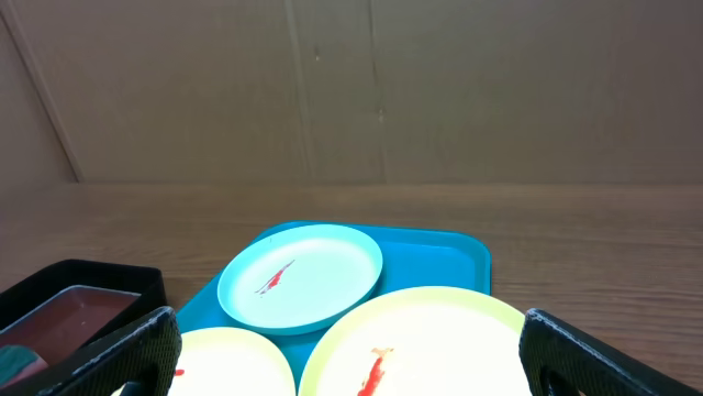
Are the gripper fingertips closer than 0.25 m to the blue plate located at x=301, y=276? No
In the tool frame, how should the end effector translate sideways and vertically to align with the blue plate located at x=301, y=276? 0.057 m left and 0.188 m down
